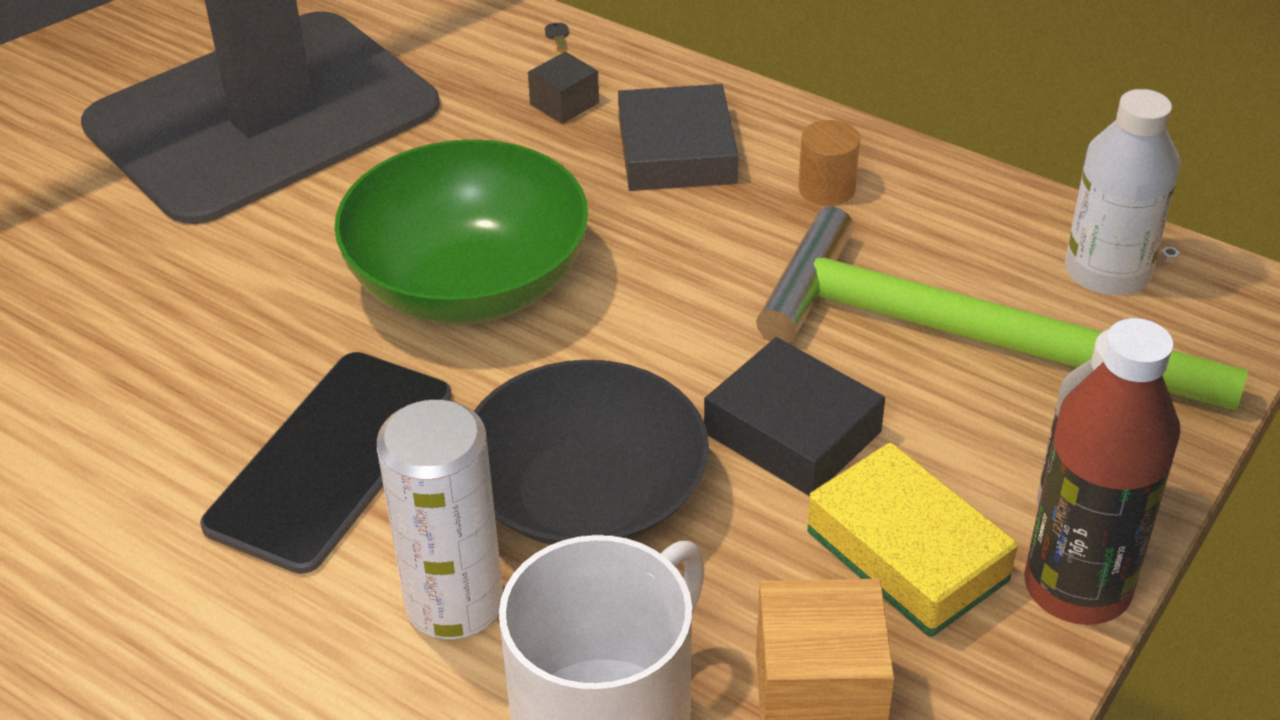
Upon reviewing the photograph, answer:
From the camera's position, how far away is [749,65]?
2904 millimetres

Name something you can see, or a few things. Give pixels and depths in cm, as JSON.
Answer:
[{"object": "can", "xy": [442, 517], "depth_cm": 84.7}, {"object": "cube", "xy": [823, 650], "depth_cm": 83.7}]

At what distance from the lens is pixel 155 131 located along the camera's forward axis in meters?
1.234

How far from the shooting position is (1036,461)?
3.300 feet

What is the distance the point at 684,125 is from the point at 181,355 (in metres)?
0.375

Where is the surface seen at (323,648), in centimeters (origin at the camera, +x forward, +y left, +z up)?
(91.6, 16.7, -15.2)

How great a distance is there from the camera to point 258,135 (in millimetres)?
1229

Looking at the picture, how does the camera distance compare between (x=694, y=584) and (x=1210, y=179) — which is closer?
(x=694, y=584)

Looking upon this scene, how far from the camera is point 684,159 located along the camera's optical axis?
1.178 metres

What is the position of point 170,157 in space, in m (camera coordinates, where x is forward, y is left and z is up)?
(1.211, 0.328, 0.141)

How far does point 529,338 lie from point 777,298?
0.157 m

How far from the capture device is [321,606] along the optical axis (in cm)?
93.6

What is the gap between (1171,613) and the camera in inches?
81.33

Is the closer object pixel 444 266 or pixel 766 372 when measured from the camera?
pixel 766 372

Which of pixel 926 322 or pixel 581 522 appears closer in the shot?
pixel 581 522

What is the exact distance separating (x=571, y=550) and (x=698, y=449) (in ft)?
0.504

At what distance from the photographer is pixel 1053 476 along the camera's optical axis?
2.867 feet

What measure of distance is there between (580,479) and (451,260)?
214 millimetres
